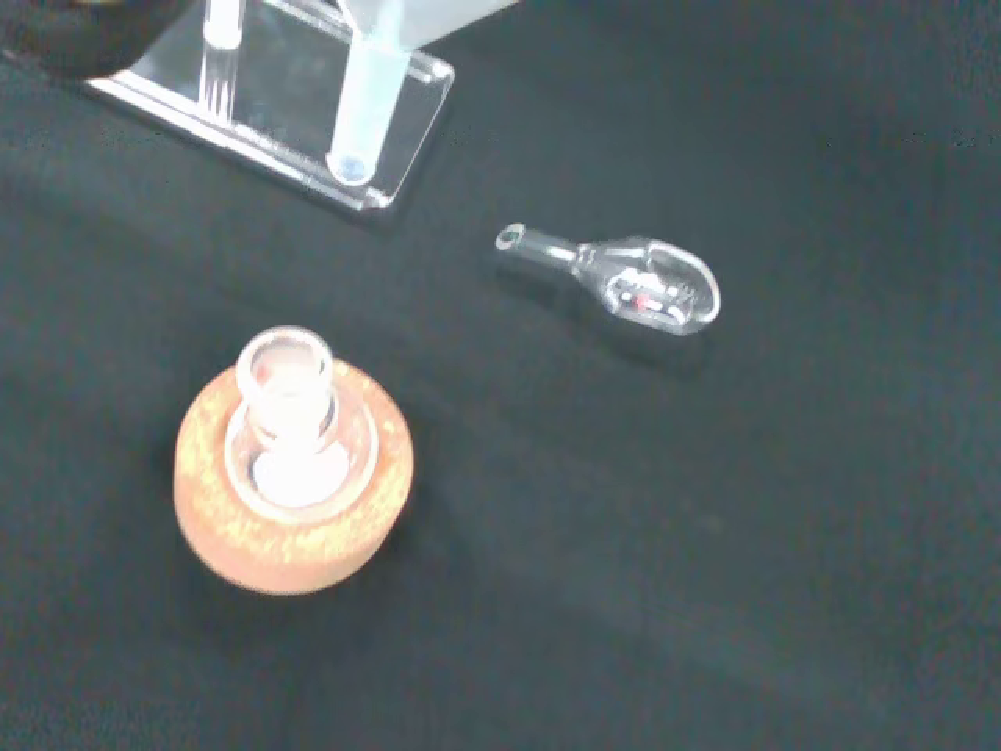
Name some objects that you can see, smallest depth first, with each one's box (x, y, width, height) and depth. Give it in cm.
1. round wooden stand: [174, 361, 239, 234], 30.9 cm
2. glass flask: [224, 327, 155, 197], 31.0 cm
3. clear glass scoop: [496, 224, 225, 112], 44.2 cm

